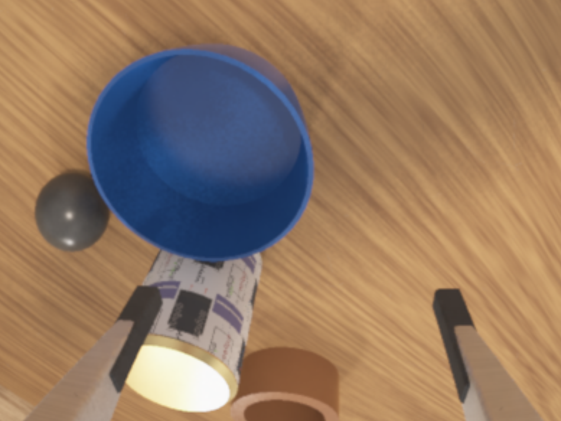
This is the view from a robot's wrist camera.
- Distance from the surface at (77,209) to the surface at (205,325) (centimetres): 11.0 centimeters
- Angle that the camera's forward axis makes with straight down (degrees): 35°
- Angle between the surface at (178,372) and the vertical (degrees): 90°
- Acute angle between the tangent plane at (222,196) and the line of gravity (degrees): 90°
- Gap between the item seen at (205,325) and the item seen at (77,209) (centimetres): 4.0 centimeters
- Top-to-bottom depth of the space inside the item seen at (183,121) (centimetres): 4.4 centimeters
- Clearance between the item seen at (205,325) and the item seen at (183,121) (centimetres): 0.4 centimeters
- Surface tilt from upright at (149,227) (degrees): 7°
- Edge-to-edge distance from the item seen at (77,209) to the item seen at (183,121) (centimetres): 2.9 centimeters
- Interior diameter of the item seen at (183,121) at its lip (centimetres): 11.5 centimeters
